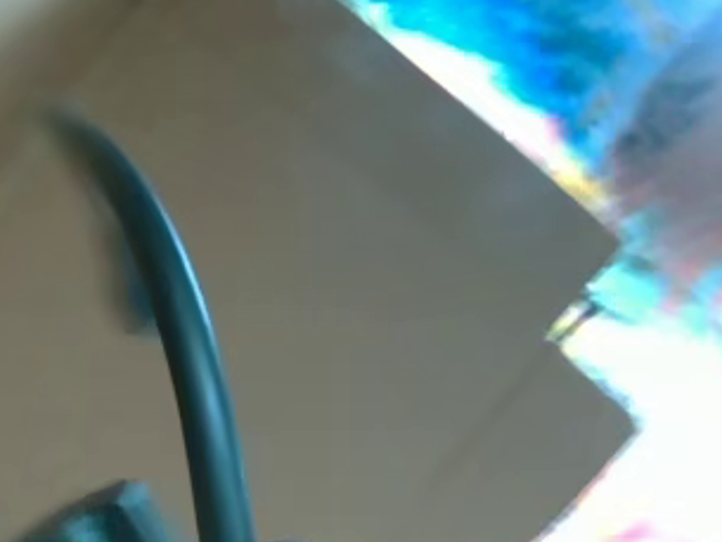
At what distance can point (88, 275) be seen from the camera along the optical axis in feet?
2.956

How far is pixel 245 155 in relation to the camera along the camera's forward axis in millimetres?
911

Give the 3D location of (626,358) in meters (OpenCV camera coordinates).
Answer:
(0.809, 0.278, 2.526)

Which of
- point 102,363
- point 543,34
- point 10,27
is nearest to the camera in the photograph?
point 10,27

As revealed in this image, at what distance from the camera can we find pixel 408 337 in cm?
91.6

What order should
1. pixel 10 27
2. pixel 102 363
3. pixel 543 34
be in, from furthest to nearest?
pixel 543 34 → pixel 102 363 → pixel 10 27

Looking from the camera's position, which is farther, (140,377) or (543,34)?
(543,34)

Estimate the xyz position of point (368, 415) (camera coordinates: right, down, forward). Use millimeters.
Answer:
(6, 171, 911)

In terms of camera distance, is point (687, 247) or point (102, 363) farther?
point (687, 247)

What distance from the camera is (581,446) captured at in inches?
36.35

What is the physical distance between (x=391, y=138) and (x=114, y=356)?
0.420 m

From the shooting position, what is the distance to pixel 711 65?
2.432 metres

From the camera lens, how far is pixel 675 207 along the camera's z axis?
8.124 ft

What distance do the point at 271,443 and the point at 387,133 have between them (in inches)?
15.33

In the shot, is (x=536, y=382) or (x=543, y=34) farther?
(x=543, y=34)

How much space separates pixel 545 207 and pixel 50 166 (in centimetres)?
58.7

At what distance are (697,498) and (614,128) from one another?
118.1 cm

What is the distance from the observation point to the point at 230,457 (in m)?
0.087

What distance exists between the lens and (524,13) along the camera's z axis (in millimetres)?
2429

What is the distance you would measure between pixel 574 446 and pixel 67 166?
68.5cm

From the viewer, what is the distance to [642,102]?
96.21 inches

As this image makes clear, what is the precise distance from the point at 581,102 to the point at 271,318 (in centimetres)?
179.5

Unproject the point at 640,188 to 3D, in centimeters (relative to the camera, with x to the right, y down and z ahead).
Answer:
(81.9, -24.2, 246.8)
